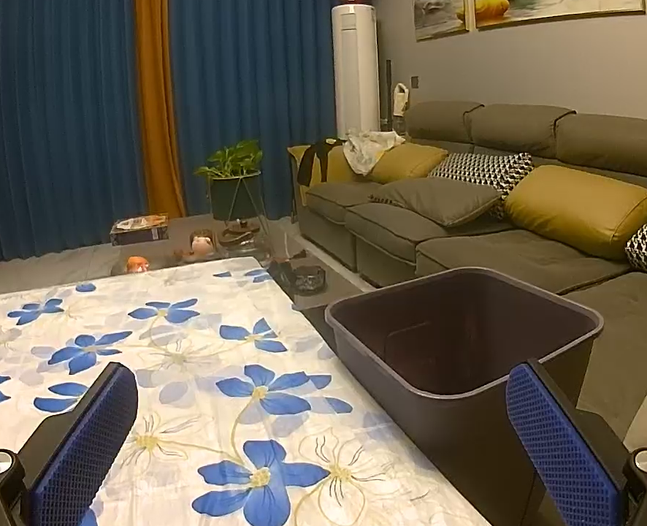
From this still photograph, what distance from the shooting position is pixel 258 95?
331.8 cm

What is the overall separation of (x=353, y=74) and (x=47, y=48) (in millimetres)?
2342

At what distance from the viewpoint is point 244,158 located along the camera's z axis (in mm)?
1591

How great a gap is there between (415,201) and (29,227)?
9.008 ft

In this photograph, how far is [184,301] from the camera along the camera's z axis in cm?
64.8

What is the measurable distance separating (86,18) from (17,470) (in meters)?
3.540

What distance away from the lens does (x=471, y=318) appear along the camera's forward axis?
56.9cm

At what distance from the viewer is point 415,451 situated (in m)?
0.345

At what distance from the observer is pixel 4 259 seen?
2.835 m

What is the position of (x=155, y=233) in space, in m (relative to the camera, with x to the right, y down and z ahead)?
(-0.707, -0.121, 1.816)

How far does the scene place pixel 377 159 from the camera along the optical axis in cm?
272.5

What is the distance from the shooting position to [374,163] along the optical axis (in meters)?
2.722

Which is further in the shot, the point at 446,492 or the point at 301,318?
the point at 301,318

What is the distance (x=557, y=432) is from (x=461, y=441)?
0.904ft

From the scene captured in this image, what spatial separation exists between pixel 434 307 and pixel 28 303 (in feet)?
2.082

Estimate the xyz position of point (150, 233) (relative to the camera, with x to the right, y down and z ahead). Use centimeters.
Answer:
(-72.9, -12.0, 180.2)

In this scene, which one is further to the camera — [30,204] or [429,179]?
[30,204]

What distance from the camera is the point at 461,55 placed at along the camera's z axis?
8.575ft

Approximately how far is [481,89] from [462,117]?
267 millimetres

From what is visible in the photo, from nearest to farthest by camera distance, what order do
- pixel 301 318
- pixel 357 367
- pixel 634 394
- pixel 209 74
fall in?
pixel 357 367, pixel 301 318, pixel 634 394, pixel 209 74

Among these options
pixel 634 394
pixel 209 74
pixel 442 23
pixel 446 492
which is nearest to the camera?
pixel 446 492

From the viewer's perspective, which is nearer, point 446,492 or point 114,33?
point 446,492

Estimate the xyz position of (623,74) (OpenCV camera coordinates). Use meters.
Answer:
(1.373, -0.840, 1.588)
